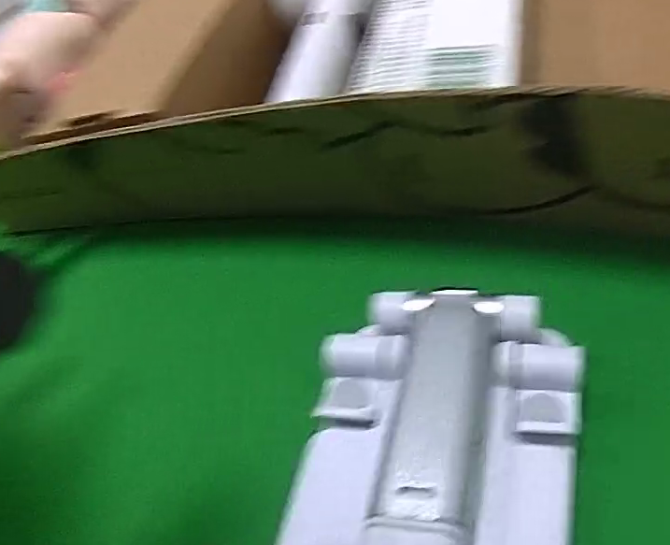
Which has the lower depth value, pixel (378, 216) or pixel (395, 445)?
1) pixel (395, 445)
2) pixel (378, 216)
1)

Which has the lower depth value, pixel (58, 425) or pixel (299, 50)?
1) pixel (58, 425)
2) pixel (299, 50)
1)

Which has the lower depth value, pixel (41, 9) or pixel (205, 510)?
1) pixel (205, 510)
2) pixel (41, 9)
1)

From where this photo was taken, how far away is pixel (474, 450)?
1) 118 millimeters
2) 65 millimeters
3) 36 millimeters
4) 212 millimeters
1)

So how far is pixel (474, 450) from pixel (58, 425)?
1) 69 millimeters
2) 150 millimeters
2)

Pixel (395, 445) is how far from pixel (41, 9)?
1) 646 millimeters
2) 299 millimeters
2)

